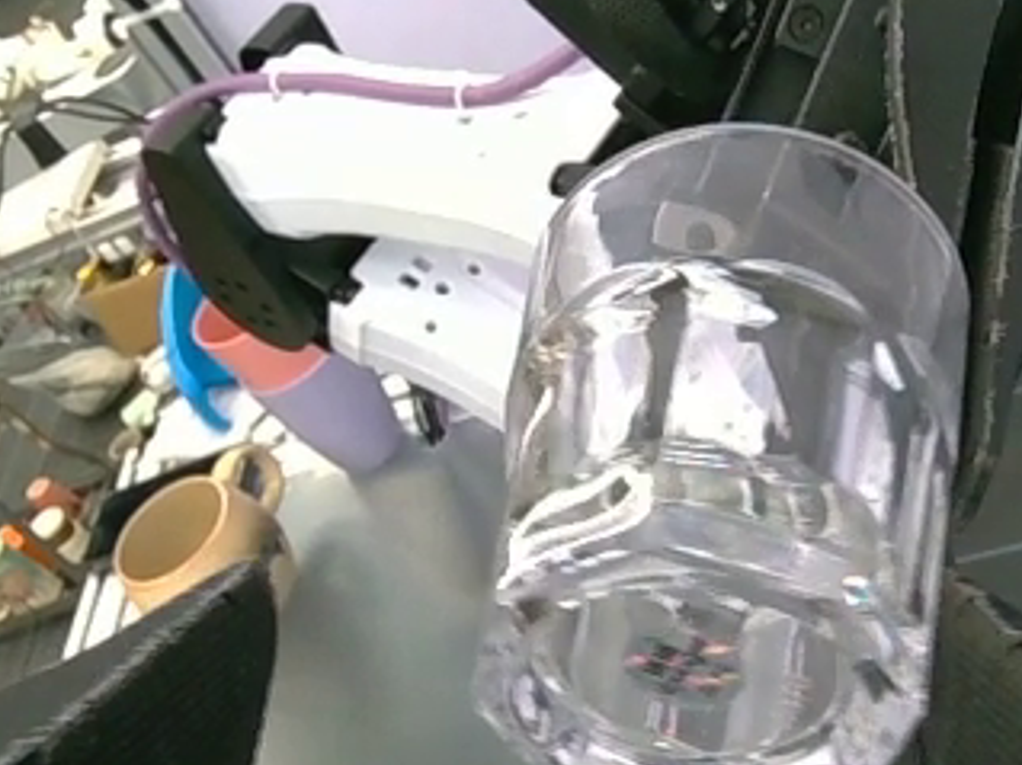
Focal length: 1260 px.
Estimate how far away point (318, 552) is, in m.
0.862
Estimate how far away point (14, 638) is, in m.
2.313
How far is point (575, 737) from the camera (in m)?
0.141
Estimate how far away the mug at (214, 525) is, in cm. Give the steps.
Real size ≈ 10.1 cm
Edge pixels: (116, 543), (274, 515)
Apparent size = sqrt((274 - 116)^2 + (543 - 515)^2) = 160 px
Distance from the camera = focal length * real size / apparent size = 1260 * 10.1 / 160 = 79.5 cm
